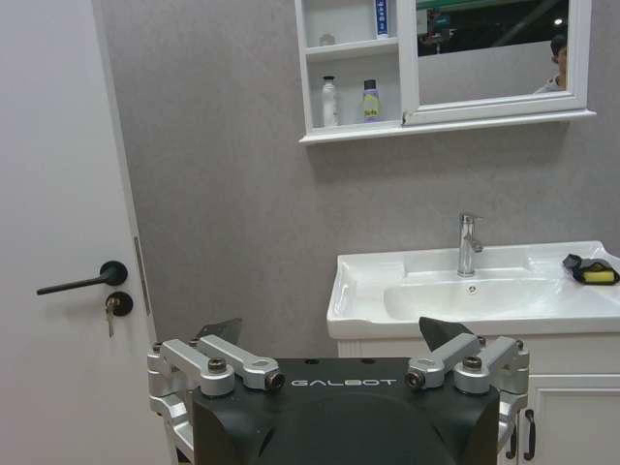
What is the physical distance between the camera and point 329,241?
0.961 m

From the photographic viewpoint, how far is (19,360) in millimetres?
597

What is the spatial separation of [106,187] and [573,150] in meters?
0.964

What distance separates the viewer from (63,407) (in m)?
0.632

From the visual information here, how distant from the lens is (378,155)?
90.7cm

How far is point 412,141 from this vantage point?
33.28 inches

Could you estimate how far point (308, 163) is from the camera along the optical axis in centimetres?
92.8

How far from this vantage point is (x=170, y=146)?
955 millimetres

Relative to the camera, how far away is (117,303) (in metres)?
0.599

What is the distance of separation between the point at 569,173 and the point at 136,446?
1.054 metres

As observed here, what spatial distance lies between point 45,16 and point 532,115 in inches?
33.70

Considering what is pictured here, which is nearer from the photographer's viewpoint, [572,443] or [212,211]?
[572,443]

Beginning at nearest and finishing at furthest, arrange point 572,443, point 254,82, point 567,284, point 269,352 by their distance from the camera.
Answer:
point 572,443 < point 567,284 < point 254,82 < point 269,352

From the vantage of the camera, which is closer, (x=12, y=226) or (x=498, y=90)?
(x=12, y=226)

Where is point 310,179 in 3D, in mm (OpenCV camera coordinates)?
(-3, -139, 935)

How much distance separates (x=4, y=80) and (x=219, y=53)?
461 millimetres

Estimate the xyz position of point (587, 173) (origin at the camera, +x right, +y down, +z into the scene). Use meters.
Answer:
(0.632, -0.143, 0.862)

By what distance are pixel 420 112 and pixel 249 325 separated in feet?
2.214

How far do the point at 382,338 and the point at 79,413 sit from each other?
53.2cm

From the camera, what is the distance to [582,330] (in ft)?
1.943

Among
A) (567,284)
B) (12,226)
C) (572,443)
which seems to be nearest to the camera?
(12,226)

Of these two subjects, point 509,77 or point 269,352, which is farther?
point 269,352

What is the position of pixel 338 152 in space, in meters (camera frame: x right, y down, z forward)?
(0.065, -0.202, 0.916)
